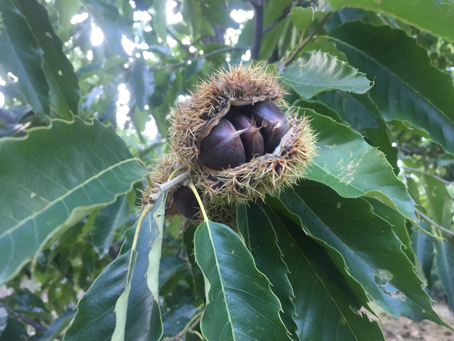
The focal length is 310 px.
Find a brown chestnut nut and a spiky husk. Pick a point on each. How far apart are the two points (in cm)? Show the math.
Brown chestnut nut: pixel (270, 123), depth ≈ 16.2 cm
Spiky husk: pixel (250, 172), depth ≈ 15.0 cm
Difference across the image ≈ 2.8 cm
Depth difference = 16.2 - 15.0 = 1.2 cm
Straight-line distance = √(difference across the image² + depth difference²) = √(2.8² + 1.2²) = 3.0 cm
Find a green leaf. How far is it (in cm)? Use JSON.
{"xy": [362, 247], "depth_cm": 16.9}
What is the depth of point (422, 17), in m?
0.186
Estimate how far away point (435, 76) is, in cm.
20.1
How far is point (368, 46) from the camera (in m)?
0.226
